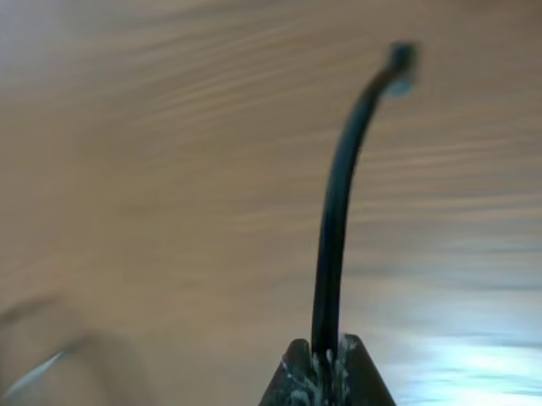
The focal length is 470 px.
The spot at pixel [478, 223] — depth (cm)? Tell me briefly.
I'd say 19.7cm.

distance from camera to the spot at pixel [150, 57] (cm)? Tell me briefly.
That's 30.6cm.

By what amount is the spot at pixel [172, 309] deeper than the spot at pixel [411, 89] (cm)? Tell me briefly.
by 10.8cm

Which one's further back, the spot at pixel [494, 35] or the spot at pixel [373, 298]? Tell me briefly.
The spot at pixel [373, 298] is more distant.

Estimate depth: the spot at pixel [418, 187]. (in cm) Tell me briefly.
Depth: 21.2cm.

What is the true 3D distance from the spot at pixel [494, 35] to the spot at pixel [478, 223] (cm)? Tell me briefly.
It comes to 8.0cm.

